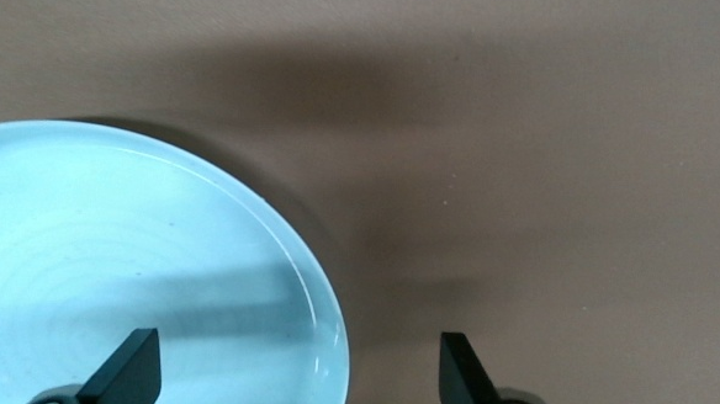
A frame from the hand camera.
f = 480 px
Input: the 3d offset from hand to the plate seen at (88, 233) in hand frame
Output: Left: 7.7 centimeters / up: 3.7 centimeters / forward: 0.9 centimeters.
